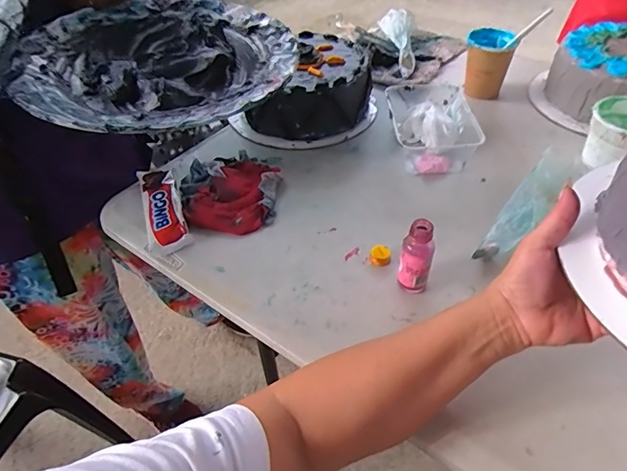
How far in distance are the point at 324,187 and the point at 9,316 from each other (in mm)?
1180

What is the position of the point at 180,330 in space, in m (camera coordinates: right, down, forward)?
(-0.376, 0.268, 1.277)

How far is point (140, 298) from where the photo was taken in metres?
1.359

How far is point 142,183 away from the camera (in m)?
0.595

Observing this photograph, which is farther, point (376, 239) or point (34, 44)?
point (376, 239)

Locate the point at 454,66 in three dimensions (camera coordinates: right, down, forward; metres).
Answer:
(0.262, -0.314, 0.834)

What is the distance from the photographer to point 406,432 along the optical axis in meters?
0.353

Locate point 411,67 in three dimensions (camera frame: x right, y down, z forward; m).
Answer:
(0.174, -0.299, 0.796)

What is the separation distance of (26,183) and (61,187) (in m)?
0.040

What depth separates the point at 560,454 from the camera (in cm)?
35.5

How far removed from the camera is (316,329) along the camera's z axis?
0.444 metres

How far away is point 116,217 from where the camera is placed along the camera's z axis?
56.7 centimetres

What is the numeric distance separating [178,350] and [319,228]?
83.6 centimetres

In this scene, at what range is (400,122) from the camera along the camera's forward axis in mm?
676

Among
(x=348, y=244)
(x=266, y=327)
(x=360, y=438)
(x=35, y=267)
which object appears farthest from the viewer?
(x=35, y=267)

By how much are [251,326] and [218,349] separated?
83.0 centimetres

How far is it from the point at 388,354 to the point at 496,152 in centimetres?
41.4

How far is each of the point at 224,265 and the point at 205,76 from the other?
21.3 cm

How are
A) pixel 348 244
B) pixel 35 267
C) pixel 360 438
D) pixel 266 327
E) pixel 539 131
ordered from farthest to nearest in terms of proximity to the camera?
pixel 539 131 > pixel 35 267 > pixel 348 244 > pixel 266 327 > pixel 360 438

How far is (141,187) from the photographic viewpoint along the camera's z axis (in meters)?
0.590

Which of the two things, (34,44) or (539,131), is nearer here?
(34,44)

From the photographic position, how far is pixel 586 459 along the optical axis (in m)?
0.351

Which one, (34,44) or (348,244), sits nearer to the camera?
(34,44)
